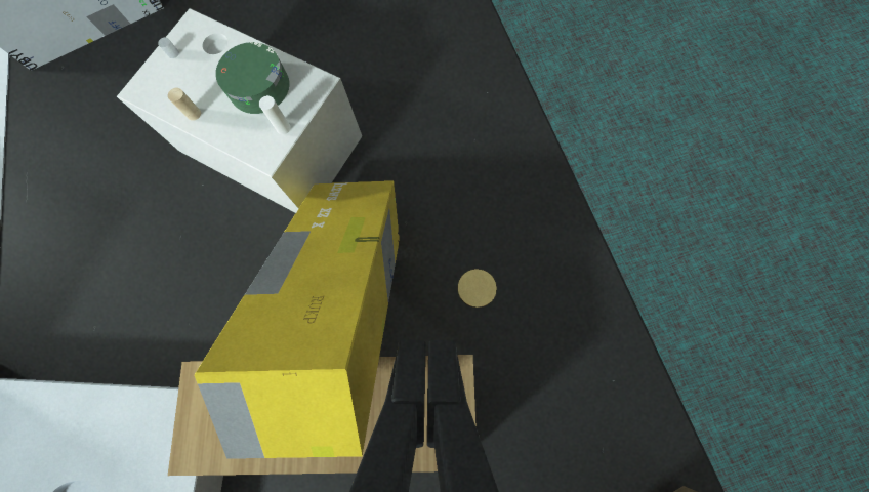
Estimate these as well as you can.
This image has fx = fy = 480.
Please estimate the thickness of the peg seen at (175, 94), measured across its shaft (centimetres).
0.7

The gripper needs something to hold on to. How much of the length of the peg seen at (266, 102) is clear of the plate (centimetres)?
2.2

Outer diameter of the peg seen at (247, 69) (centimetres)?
3.2

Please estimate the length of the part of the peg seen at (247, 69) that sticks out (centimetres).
1.4

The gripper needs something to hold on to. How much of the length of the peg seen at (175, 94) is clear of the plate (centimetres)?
1.7

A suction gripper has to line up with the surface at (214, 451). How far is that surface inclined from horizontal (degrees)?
0

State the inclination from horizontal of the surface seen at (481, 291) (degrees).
0

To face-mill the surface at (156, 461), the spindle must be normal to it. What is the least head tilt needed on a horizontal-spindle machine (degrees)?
90

